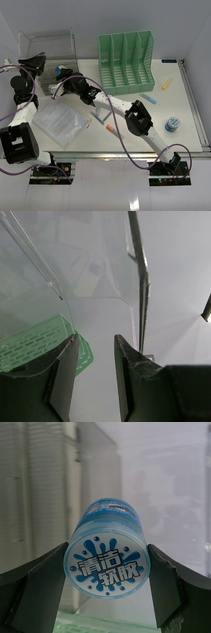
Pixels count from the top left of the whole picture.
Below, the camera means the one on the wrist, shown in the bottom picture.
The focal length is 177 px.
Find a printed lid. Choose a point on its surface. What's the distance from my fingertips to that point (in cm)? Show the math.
Where the fingertips would meet: at (107, 547), depth ≈ 14.9 cm
Printed lid: at (106, 570), depth ≈ 13.0 cm
Ahead = object depth - fingertip depth = 13.0 - 14.9 = -1.9 cm
Right of the fingertips ≈ 0.0 cm
Down from the fingertips ≈ 1.5 cm
Total distance = sqrt(ahead^2 + right^2 + down^2) = sqrt((-1.9)^2 + 0.0^2 + 1.5^2) = 2.4 cm
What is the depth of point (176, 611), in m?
0.07
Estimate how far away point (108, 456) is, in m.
0.38
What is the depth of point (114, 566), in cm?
12.8
